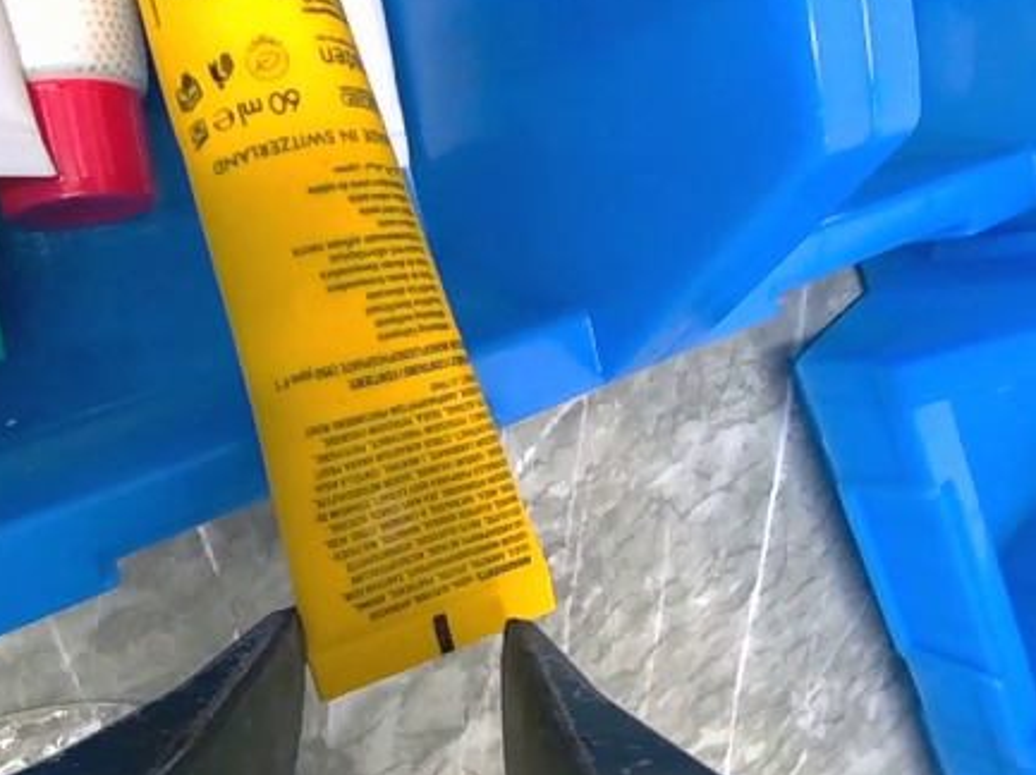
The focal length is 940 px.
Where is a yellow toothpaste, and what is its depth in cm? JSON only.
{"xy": [360, 352], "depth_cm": 14.1}
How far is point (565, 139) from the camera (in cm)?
17.0
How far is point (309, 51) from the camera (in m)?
0.140
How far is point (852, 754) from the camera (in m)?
0.341
